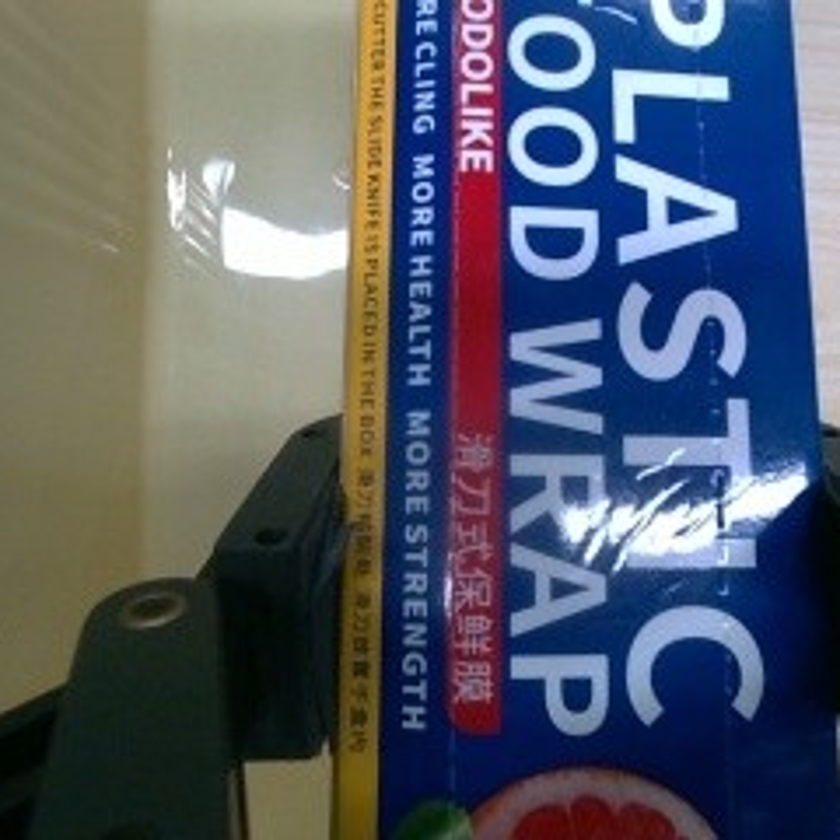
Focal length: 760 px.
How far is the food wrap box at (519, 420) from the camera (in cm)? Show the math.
True size ≈ 5.4 cm
Endpoints: (348, 420), (817, 420)
Size in pixels = 817 − 348 = 469 px
Distance from the camera = focal length × true size / size in pixels = 760 × 5.4 / 469 = 8.8 cm
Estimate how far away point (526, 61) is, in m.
0.093
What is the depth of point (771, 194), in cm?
9.3
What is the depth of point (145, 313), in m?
0.268
